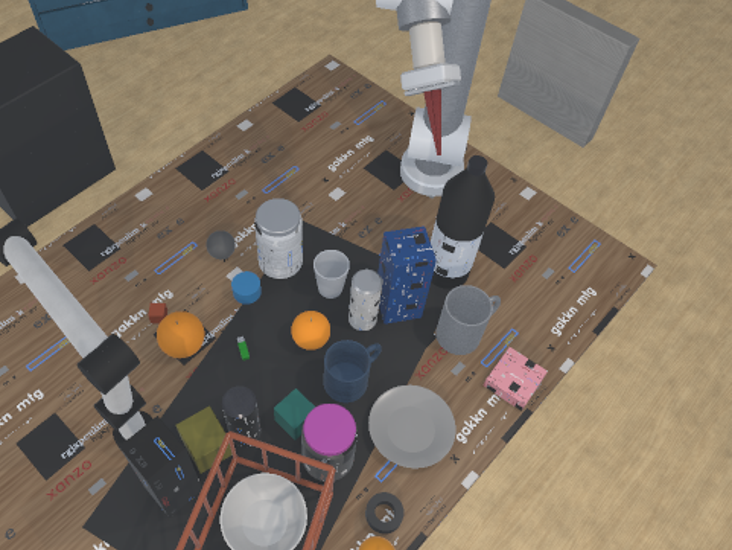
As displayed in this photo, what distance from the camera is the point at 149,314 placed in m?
1.262

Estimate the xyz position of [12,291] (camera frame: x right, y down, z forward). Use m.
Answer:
(-0.673, 0.032, 1.300)

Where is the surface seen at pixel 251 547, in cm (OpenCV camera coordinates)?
(-17.5, 41.8, 107.3)

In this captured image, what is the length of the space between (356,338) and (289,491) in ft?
1.016

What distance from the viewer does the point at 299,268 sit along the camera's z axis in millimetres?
1361

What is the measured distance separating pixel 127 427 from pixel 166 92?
1.712 m

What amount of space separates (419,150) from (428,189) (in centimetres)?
10.1

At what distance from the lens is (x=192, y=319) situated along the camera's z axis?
1217mm

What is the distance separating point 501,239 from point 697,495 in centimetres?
90.9

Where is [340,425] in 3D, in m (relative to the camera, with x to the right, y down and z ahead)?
(-0.039, 0.228, 1.063)

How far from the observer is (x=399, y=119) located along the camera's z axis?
5.312ft

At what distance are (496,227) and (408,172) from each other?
0.215 meters

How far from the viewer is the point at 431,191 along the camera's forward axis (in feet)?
4.855

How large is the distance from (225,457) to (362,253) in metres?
0.482

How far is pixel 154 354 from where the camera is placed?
1.250 metres

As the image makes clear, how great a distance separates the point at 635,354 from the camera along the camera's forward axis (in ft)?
6.652

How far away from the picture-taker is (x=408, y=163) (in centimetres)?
149.8

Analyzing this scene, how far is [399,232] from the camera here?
1.197m
